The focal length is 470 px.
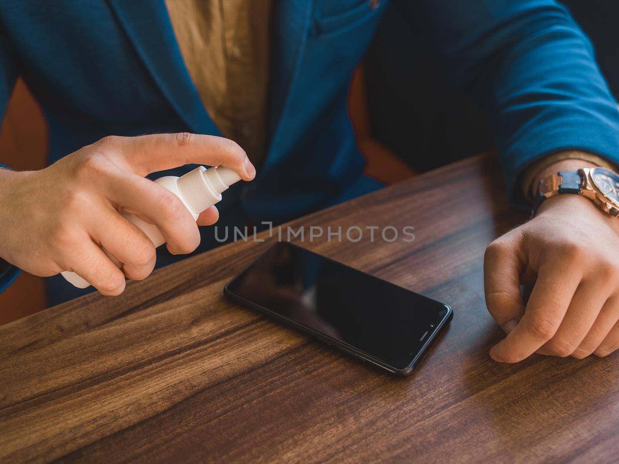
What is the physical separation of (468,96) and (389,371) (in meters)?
0.60

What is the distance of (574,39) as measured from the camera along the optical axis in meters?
0.69

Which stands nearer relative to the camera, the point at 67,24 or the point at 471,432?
the point at 471,432

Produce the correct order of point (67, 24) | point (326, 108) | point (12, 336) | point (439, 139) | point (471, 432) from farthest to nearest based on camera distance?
point (439, 139)
point (326, 108)
point (67, 24)
point (12, 336)
point (471, 432)

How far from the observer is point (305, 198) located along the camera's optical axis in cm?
87

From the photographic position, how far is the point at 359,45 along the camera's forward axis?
0.79 m

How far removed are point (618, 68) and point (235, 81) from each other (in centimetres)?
74

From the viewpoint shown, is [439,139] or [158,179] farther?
[439,139]

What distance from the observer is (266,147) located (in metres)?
0.83

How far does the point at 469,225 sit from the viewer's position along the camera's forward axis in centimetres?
56

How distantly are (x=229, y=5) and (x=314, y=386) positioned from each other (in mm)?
591

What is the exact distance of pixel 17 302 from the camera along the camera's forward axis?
859 millimetres

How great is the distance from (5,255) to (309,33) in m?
0.50

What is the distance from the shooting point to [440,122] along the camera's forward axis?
1.31 m

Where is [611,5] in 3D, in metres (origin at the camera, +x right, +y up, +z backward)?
(0.58, 0.43, -0.89)

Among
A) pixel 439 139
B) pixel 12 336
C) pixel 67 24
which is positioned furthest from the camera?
pixel 439 139

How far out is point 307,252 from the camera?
534 millimetres

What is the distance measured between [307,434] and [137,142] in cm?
28

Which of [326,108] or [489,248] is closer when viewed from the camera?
[489,248]

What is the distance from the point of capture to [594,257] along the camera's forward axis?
0.41 m

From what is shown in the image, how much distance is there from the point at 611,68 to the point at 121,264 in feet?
3.21

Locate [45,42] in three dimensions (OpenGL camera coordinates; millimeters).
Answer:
(-350, 250, -621)

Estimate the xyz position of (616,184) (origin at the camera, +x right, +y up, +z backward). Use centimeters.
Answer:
(34, 5, -52)
